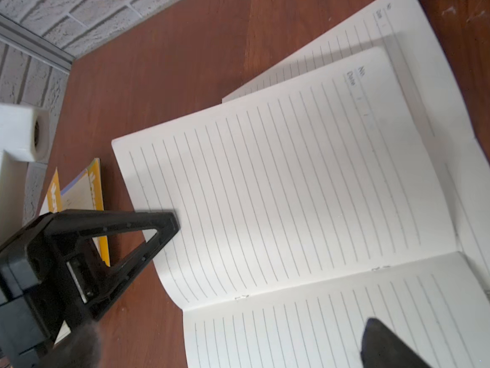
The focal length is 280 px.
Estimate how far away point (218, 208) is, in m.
0.222
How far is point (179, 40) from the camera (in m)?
0.415
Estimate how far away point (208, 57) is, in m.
0.368
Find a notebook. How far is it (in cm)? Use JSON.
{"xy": [294, 175], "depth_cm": 20.9}
